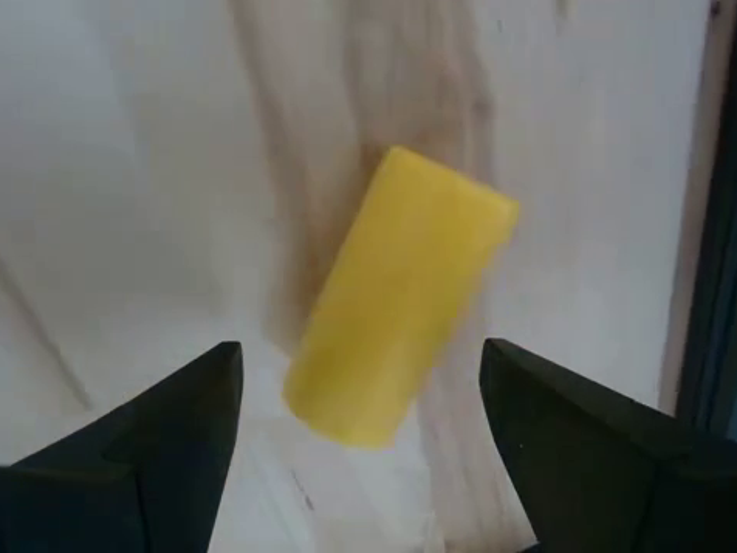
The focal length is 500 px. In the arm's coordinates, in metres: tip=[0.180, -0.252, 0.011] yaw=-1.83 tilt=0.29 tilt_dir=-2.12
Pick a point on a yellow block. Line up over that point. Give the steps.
Yellow block: pixel (401, 290)
Where the gripper would land: (363, 363)
Gap right in the image ≈ 0.005 m
Gap up in the image ≈ 0.019 m
Image right, in the arm's axes = (cos(yaw), sin(yaw)) = (cos(-1.83), sin(-1.83)) = (-0.256, -0.967)
Image up, in the arm's axes = (-sin(yaw), cos(yaw)) = (0.967, -0.256)
Move = gap right × image right + gap up × image up = 0.005 × (-0.256, -0.967) + 0.019 × (0.967, -0.256) = (0.017, -0.010) m
New position = tip + move = (0.180, -0.252) + (0.017, -0.010) = (0.197, -0.262) m
Distance to move = √(0.017² + (-0.010)²) = 0.01972 m
Lined up before the move (within 0.02 m)? 0.01972 < 0.02, so yes
